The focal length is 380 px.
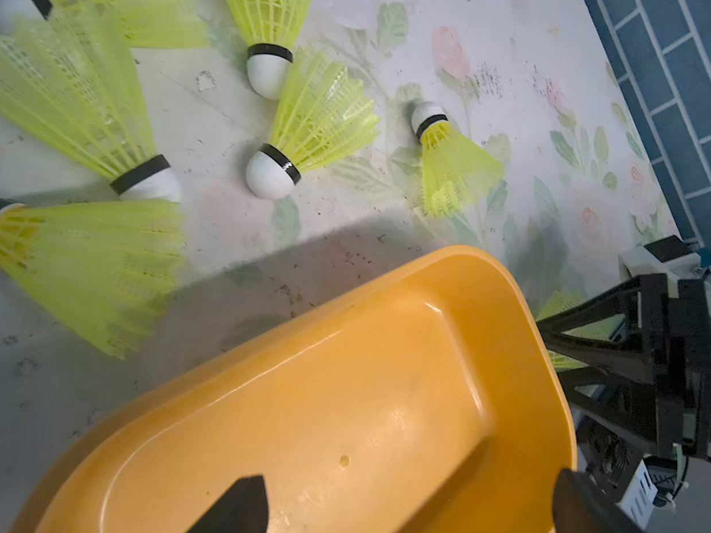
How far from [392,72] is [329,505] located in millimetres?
284

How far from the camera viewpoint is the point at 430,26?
0.331 m

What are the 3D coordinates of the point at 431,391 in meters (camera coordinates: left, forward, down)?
(-0.053, 0.260, 0.080)

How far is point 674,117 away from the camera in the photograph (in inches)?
18.89

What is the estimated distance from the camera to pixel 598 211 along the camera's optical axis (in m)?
0.404

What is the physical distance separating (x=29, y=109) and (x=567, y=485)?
220mm

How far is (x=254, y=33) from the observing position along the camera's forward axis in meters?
0.232

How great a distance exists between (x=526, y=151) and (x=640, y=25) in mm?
314

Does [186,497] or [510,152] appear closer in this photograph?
[186,497]

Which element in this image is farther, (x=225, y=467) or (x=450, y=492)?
(x=450, y=492)

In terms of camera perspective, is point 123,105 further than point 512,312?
No

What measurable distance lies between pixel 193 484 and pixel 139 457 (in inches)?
1.05

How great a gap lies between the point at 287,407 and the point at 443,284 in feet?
0.383

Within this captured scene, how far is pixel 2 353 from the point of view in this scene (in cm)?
18.1

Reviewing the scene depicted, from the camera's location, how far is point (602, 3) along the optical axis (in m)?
0.492

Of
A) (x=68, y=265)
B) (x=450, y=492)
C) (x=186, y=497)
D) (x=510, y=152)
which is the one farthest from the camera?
(x=510, y=152)

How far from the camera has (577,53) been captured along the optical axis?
1.472 ft

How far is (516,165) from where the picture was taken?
35.0 centimetres

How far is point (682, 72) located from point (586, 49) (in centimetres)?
13.8

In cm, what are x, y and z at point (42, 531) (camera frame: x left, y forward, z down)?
(8.8, 12.5, 7.1)

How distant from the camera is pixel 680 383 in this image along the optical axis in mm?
200

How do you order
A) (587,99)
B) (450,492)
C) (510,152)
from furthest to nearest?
(587,99) > (510,152) > (450,492)

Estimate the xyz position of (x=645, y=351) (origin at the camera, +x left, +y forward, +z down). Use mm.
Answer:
(-170, 204, 47)
